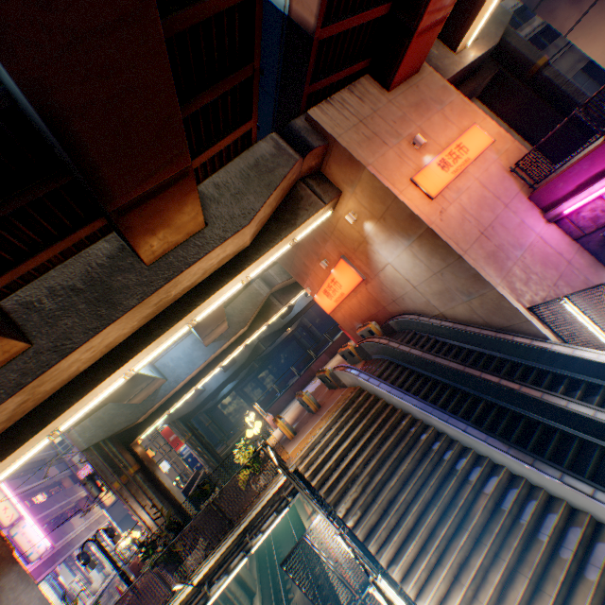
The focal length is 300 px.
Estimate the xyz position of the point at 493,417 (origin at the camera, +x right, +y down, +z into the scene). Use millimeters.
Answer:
(6200, 3720, 9797)

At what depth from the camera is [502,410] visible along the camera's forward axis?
32.2ft

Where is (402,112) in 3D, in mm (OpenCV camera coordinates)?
(3900, -7411, 11828)

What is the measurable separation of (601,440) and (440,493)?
4271 mm

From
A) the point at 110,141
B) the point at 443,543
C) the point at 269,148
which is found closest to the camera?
the point at 110,141

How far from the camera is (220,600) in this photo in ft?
58.4

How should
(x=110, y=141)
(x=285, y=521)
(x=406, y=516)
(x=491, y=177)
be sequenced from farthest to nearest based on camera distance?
(x=285, y=521), (x=491, y=177), (x=406, y=516), (x=110, y=141)

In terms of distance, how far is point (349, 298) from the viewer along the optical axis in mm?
18000

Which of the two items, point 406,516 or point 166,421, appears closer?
point 406,516

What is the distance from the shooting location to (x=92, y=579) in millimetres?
28328

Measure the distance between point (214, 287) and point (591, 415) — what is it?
36.3ft

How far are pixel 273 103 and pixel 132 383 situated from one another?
14.9m

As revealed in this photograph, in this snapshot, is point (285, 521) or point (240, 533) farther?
point (285, 521)

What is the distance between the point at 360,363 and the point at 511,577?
10042 mm

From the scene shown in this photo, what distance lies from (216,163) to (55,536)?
37903 millimetres

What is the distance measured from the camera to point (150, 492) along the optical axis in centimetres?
1908

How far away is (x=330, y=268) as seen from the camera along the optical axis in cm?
1731

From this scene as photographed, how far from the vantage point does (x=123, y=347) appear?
916cm

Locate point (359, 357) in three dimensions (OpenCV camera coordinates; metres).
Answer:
(3.12, 3.01, 16.48)

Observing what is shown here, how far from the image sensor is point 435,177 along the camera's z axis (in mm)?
10992

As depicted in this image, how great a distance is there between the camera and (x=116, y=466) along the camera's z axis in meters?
19.1

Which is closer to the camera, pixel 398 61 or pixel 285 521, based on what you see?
pixel 398 61

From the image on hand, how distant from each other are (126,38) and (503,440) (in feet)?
37.2
